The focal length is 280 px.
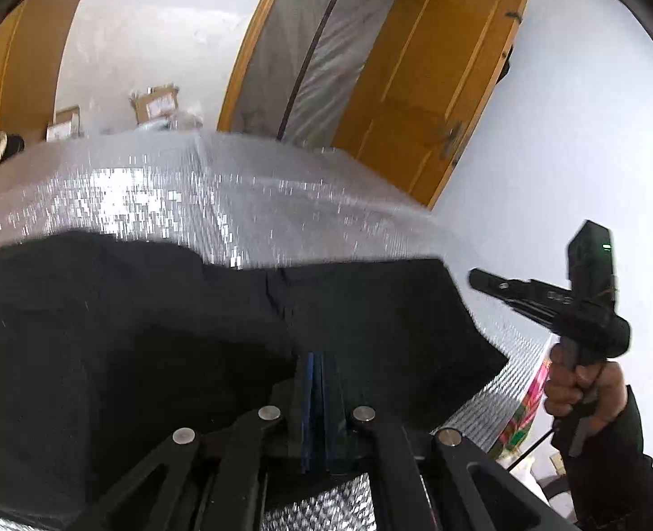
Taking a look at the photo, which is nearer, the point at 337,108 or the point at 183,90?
the point at 183,90

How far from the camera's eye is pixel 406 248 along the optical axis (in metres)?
0.371

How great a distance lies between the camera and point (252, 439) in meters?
0.059

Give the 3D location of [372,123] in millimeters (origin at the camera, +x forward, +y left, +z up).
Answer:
(1450, -269, 833)

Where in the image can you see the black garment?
(368,321)

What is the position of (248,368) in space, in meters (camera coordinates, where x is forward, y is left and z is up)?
(0.112, 0.034, -0.045)

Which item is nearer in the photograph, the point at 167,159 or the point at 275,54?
the point at 167,159

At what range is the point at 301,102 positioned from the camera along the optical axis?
62.14 inches

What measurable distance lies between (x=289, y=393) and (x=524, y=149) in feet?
3.851

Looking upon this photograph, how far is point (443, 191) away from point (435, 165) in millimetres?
116

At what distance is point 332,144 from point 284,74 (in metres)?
0.620

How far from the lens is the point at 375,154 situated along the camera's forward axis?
1.418 m

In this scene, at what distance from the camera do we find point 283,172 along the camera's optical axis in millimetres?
450

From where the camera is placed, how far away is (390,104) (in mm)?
1305

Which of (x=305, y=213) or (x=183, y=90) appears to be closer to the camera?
(x=305, y=213)

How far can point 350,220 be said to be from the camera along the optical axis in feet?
1.231

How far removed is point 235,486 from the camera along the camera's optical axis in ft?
0.140

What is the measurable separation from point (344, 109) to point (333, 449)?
6.633ft
